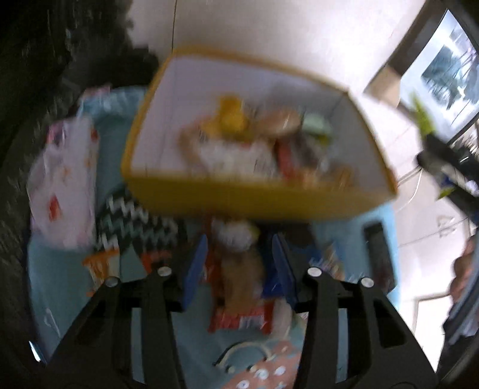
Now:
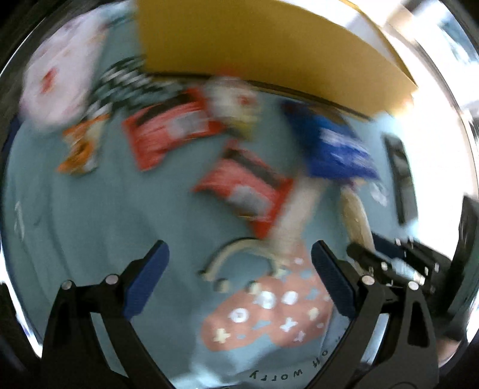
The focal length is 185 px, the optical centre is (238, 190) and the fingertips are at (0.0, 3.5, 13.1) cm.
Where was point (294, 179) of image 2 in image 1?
[276, 299]
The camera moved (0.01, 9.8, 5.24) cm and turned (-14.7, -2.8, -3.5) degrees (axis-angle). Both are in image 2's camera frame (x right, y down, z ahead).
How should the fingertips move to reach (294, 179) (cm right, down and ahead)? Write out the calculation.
Same point in image 1: (276, 299)
Lens distortion: too large to triangulate
Estimated depth ≈ 16.1 cm
Right of the camera = (x − centre x) × depth ÷ focal length = (294 − 238) × 16.1 ÷ 185 = 4.9 cm
Down from the camera = (y − centre y) × depth ÷ focal length = (179 − 190) × 16.1 ÷ 185 = -1.0 cm
From the fingertips = (right, down, depth) − fingertips = (4.9, -1.0, 16.1) − (0.0, 3.5, 13.1) = (4.9, -4.5, 3.0) cm
Between the fingers? no
